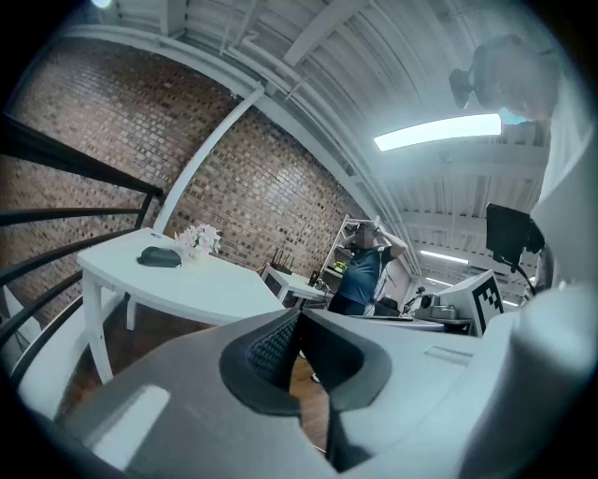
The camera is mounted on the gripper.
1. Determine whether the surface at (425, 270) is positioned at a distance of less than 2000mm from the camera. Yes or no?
no
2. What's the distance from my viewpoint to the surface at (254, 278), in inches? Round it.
35
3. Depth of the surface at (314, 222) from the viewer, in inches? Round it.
79
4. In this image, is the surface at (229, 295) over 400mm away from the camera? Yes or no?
yes
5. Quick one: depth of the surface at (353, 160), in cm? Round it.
179
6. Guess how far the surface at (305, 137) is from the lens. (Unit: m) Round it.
1.69
